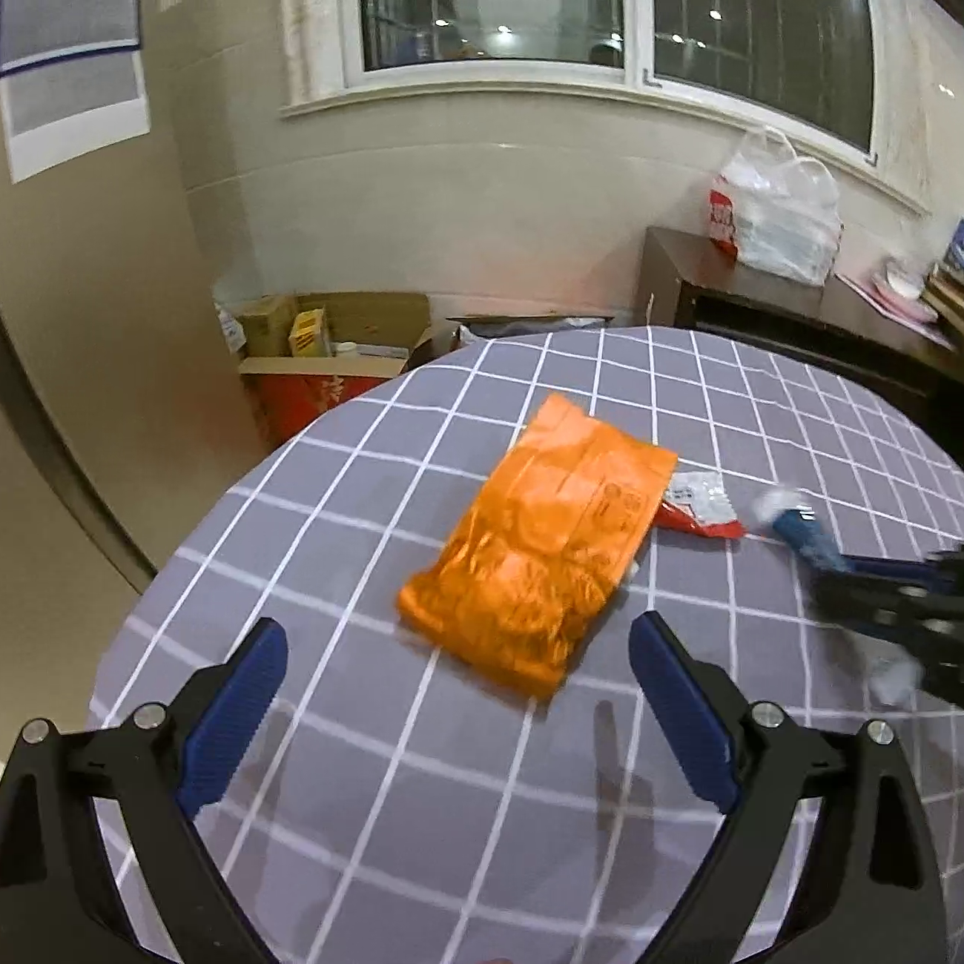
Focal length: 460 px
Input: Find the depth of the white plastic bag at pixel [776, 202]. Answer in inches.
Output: 20.8 inches
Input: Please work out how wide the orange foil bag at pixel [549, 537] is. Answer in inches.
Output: 2.1 inches
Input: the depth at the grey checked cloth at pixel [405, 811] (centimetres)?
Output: 10.4 centimetres
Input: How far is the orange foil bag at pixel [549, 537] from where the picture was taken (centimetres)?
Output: 14.3 centimetres
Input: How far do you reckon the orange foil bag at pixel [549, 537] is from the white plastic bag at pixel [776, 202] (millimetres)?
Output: 847 millimetres
